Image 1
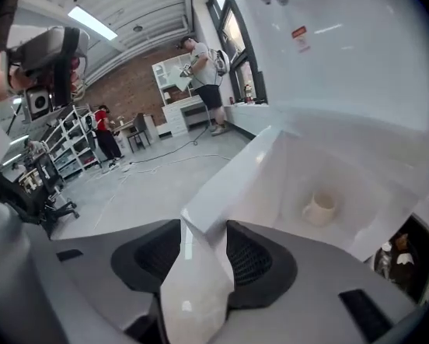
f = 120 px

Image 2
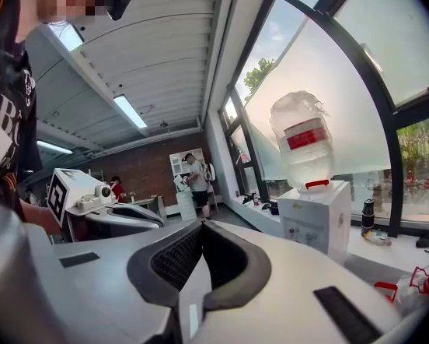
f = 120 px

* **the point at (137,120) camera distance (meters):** 2.1
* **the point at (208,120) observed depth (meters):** 3.1
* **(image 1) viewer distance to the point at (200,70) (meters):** 1.3
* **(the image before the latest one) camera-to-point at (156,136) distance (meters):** 3.0
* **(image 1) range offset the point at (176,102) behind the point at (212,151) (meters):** 1.1
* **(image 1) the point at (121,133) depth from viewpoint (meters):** 2.5
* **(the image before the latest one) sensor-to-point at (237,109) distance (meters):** 1.4
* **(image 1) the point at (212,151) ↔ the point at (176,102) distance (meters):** 1.9
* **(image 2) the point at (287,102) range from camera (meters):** 0.5
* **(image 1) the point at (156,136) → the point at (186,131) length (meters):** 1.0
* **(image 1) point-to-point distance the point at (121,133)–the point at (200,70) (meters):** 2.6
